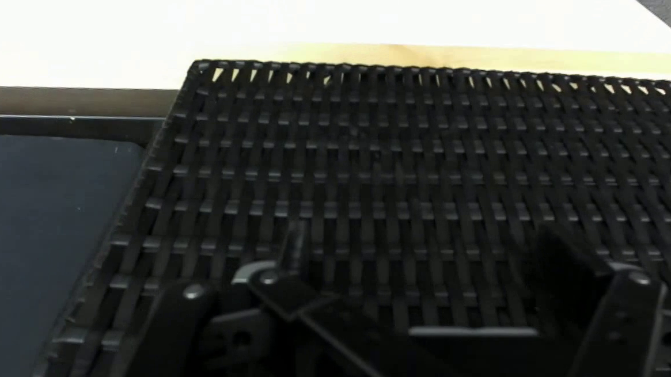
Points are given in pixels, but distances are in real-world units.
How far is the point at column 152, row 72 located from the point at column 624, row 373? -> Approximately 33.2 centimeters.
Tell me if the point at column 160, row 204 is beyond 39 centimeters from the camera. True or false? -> False.
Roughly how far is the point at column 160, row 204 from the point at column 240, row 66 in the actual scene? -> My estimate is 11.8 centimeters.
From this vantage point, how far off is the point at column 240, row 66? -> Maybe 26.1 centimeters.
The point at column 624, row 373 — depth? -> About 7.3 centimeters from the camera.
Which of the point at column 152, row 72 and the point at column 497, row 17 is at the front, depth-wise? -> The point at column 152, row 72, it seems.
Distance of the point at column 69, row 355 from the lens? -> Approximately 13.1 centimeters.
